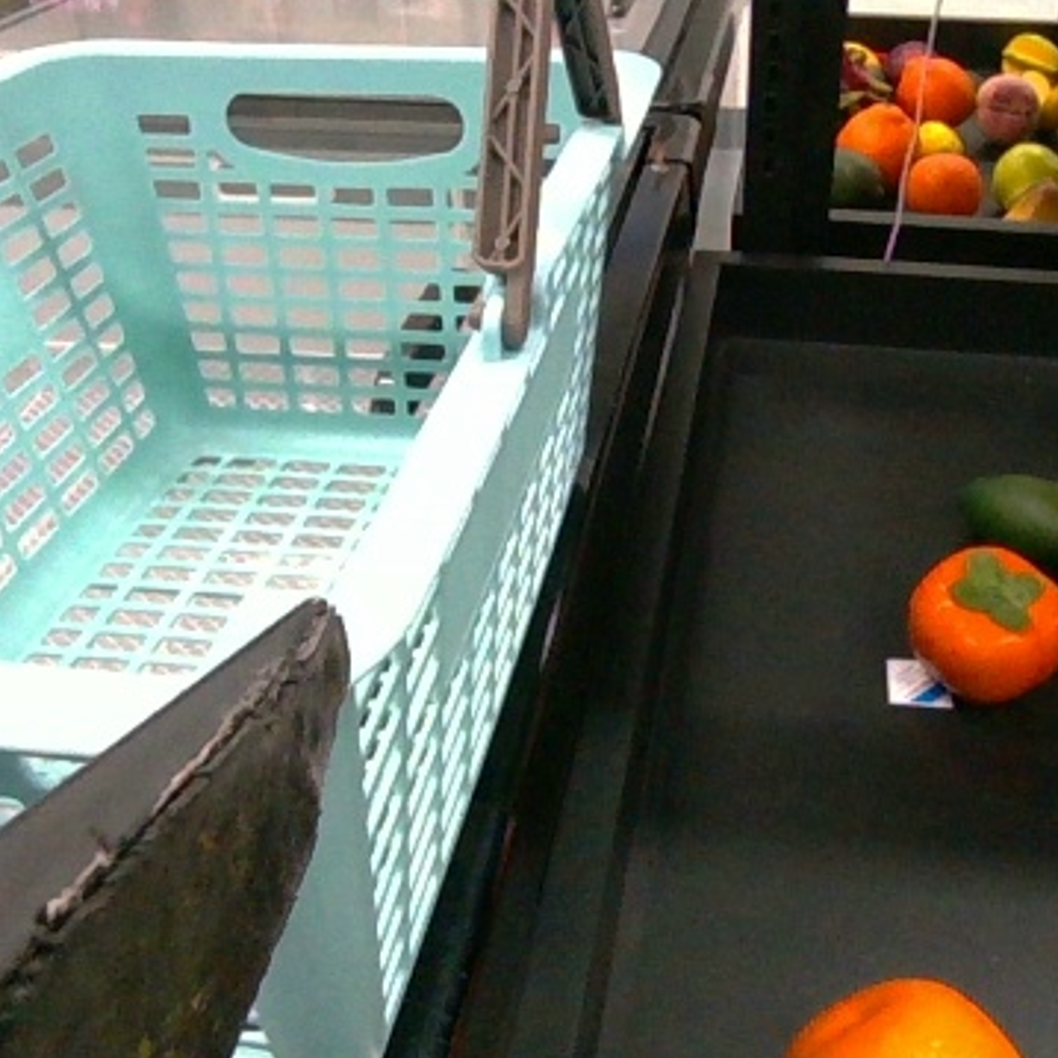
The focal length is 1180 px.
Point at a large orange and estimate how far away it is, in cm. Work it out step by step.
Position in the image: (906, 1035)
Edge pixels: (794, 1037), (1009, 1037)
Apparent span = 1009 − 794 = 215 px
Real span ≈ 7.8 cm
Distance from the camera = focal length × real span ÷ apparent span = 1180 × 7.8 ÷ 215 = 42.8 cm
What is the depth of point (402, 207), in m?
0.51
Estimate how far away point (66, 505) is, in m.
0.49
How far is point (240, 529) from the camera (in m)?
0.52
